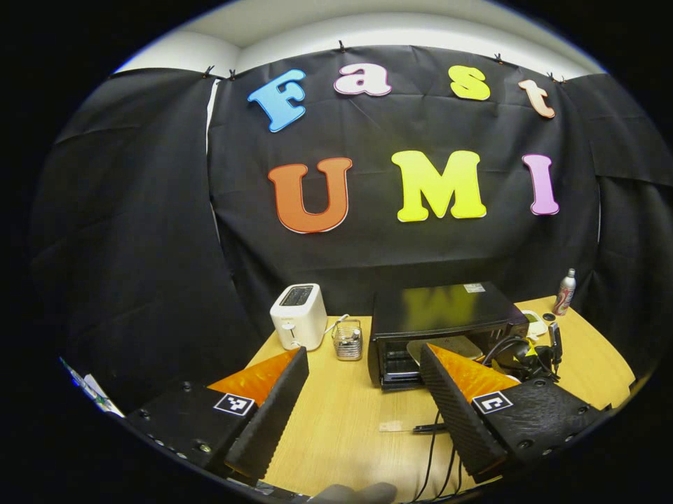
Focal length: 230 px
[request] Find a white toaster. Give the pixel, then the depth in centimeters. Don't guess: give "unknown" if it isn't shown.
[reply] column 297, row 316, 54.0 cm
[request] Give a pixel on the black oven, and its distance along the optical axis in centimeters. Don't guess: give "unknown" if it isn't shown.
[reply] column 443, row 312, 39.2 cm
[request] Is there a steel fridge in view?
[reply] no
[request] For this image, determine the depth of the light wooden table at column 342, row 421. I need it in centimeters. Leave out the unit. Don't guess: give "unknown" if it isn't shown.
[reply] 32.8
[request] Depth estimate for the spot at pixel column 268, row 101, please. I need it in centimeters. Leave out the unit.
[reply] 67.4
